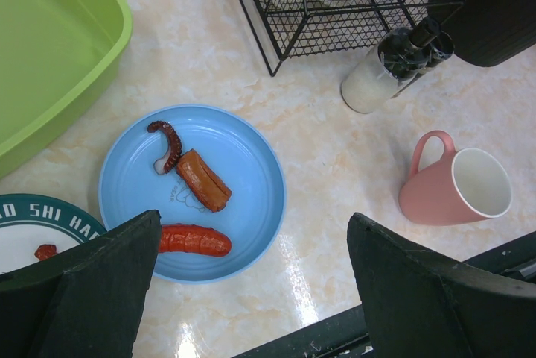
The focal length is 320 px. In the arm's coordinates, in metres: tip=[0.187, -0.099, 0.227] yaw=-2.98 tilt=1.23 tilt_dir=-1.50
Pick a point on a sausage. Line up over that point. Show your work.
Sausage: pixel (193, 239)
Where the gripper would land: (202, 263)
Gap right in the picture ≈ -0.012 m
Gap up in the picture ≈ 0.022 m
Picture right, in the arm's axes = (cos(yaw), sin(yaw)) = (cos(-2.98), sin(-2.98)) = (-0.987, -0.161)
Picture up, in the arm's axes = (-sin(yaw), cos(yaw)) = (0.161, -0.987)
Move = gap right × picture right + gap up × picture up = -0.012 × (-0.987, -0.161) + 0.022 × (0.161, -0.987) = (0.015, -0.020) m
Target = tip + move = (0.187, -0.099) + (0.015, -0.020) = (0.202, -0.119) m
Distance to move = √(0.015² + (-0.020)²) = 0.025 m
Lined up already (within 0.02 m)? 0.025 ≥ 0.02, so no
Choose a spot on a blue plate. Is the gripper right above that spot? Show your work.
Blue plate: pixel (137, 190)
Where the gripper would land: (202, 263)
Gap right in the picture ≈ -0.074 m
Gap up in the picture ≈ 0.075 m
Picture right, in the arm's axes = (cos(yaw), sin(yaw)) = (cos(-2.98), sin(-2.98)) = (-0.987, -0.161)
Picture up, in the arm's axes = (-sin(yaw), cos(yaw)) = (0.161, -0.987)
Move = gap right × picture right + gap up × picture up = -0.074 × (-0.987, -0.161) + 0.075 × (0.161, -0.987) = (0.085, -0.062) m
Target = tip + move = (0.187, -0.099) + (0.085, -0.062) = (0.272, -0.161) m
Distance to move = √(0.085² + (-0.062)²) = 0.105 m
Lined up (within 0.02 m)? 0.105 ≥ 0.02, so no
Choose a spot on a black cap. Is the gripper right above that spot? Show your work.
Black cap: pixel (426, 30)
Where the gripper would land: (202, 263)
Gap right in the picture ≈ 0.217 m
Gap up in the picture ≈ 0.241 m
Picture right, in the arm's axes = (cos(yaw), sin(yaw)) = (cos(-2.98), sin(-2.98)) = (-0.987, -0.161)
Picture up, in the arm's axes = (-sin(yaw), cos(yaw)) = (0.161, -0.987)
Move = gap right × picture right + gap up × picture up = 0.217 × (-0.987, -0.161) + 0.241 × (0.161, -0.987) = (-0.175, -0.273) m
Target = tip + move = (0.187, -0.099) + (-0.175, -0.273) = (0.012, -0.372) m
Distance to move = √((-0.175)² + (-0.273)²) = 0.324 m
Lined up (within 0.02 m)? 0.324 ≥ 0.02, so no
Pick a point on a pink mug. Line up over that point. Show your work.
Pink mug: pixel (457, 193)
Where the gripper would land: (202, 263)
Gap right in the picture ≈ 0.257 m
Gap up in the picture ≈ 0.071 m
Picture right, in the arm's axes = (cos(yaw), sin(yaw)) = (cos(-2.98), sin(-2.98)) = (-0.987, -0.161)
Picture up, in the arm's axes = (-sin(yaw), cos(yaw)) = (0.161, -0.987)
Move = gap right × picture right + gap up × picture up = 0.257 × (-0.987, -0.161) + 0.071 × (0.161, -0.987) = (-0.242, -0.111) m
Target = tip + move = (0.187, -0.099) + (-0.242, -0.111) = (-0.055, -0.210) m
Distance to move = √((-0.242)² + (-0.111)²) = 0.266 m
Lined up already (within 0.02 m)? 0.266 ≥ 0.02, so no
